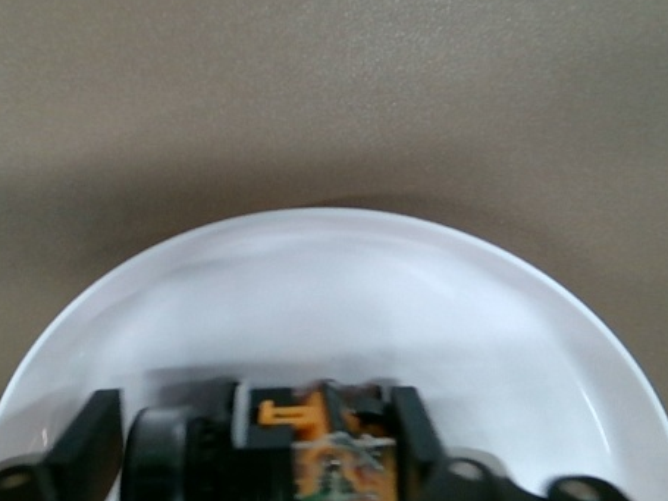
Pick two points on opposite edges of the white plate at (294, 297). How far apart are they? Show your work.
True size ≈ 15.1 cm
Opposite edges: (47, 330), (653, 393)
Apparent size = √((653 - 47)² + (393 - 330)²) = 609 px
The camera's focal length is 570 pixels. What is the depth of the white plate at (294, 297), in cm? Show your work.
Depth = focal length × true size / apparent size = 570 × 15.1 / 609 = 14.1 cm
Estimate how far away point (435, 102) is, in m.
0.15
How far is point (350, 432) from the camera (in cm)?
13.4
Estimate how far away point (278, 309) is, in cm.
14.9
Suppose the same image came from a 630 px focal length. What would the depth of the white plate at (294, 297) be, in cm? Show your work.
Depth = focal length × true size / apparent size = 630 × 15.1 / 609 = 15.6 cm
